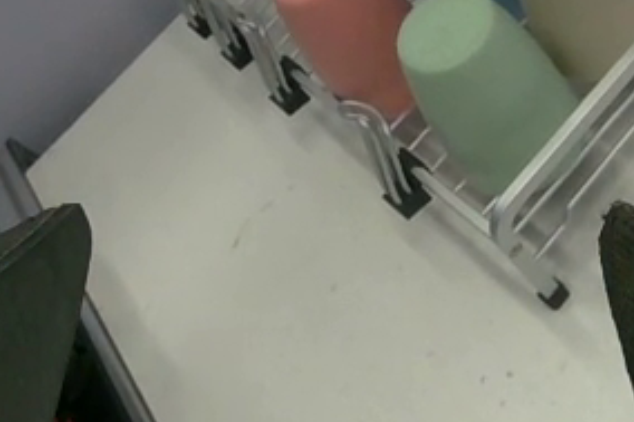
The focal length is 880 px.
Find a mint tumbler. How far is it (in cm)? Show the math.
Position in the image: (487, 90)
Endpoints: (413, 11), (538, 151)
Apparent span = √((538 − 413)² + (151 − 11)²) = 188 px
True span ≈ 9.4 cm
Depth = focal length × true span / apparent span = 880 × 9.4 / 188 = 44.0 cm
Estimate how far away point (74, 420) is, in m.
0.587
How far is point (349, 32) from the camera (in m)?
0.506
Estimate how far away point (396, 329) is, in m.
0.525
